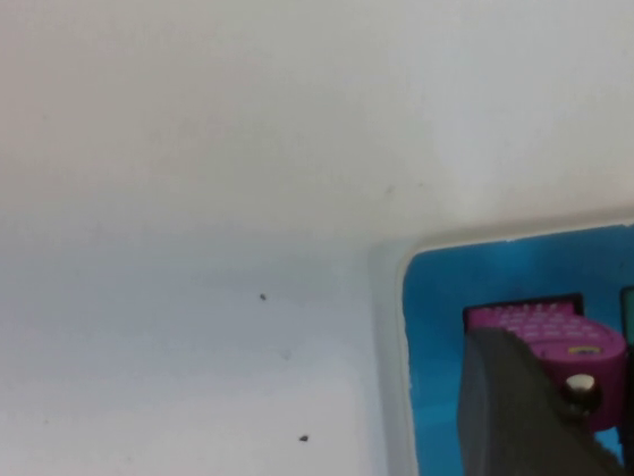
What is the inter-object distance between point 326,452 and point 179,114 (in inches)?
2.94

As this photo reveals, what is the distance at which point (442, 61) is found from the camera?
0.13m

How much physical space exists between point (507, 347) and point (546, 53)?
0.201 feet

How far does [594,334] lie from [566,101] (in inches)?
1.81

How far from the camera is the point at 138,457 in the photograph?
142 mm

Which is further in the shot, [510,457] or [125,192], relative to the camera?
[125,192]

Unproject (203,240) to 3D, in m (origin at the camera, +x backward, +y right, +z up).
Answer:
(-0.137, -0.022, 0.000)

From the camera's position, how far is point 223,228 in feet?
0.45

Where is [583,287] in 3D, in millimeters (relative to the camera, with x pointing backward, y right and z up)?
(-134, 51, -10)

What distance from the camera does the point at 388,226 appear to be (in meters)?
0.14

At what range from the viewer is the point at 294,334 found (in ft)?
0.46

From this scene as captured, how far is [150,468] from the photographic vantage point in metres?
0.14

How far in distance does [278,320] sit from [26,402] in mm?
53

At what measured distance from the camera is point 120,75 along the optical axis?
0.436 ft

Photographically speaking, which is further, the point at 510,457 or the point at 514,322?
the point at 514,322

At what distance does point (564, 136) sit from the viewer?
13.5cm

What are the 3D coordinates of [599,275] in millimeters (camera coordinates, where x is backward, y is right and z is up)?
(-134, 54, -7)

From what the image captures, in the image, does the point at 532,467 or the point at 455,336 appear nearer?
the point at 532,467

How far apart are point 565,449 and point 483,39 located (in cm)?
8.5

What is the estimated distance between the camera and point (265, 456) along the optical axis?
0.14 metres

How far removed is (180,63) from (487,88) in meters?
0.06
